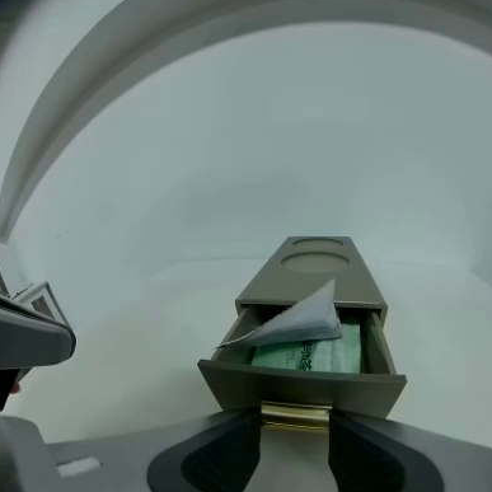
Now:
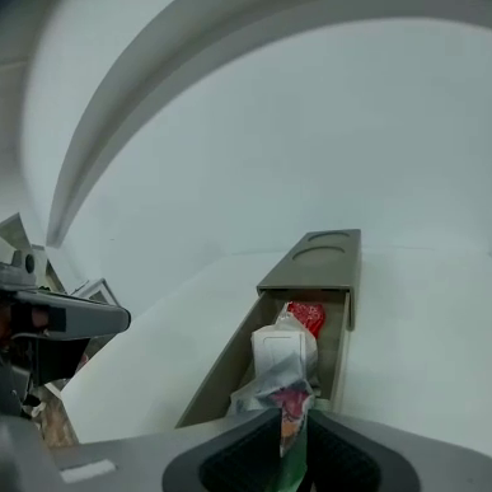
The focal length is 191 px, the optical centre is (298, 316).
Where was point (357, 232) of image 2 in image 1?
[349, 239]
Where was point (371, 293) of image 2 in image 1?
hidden
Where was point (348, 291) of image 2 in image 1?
[377, 311]
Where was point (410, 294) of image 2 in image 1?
[415, 312]
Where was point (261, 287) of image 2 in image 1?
[242, 302]
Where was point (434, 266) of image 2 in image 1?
[426, 281]
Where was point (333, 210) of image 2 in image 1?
[317, 215]
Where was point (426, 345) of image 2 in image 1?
[454, 374]
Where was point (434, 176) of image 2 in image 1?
[426, 188]
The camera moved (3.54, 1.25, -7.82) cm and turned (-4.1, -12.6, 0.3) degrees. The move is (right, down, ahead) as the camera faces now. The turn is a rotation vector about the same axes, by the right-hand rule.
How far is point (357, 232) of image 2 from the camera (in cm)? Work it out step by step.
Same point in image 1: (349, 239)
Lens distortion: too large to triangulate
Depth ≈ 36.1 cm
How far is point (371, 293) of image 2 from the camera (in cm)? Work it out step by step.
Same point in image 1: hidden, so can't triangulate
Depth ≈ 30.2 cm
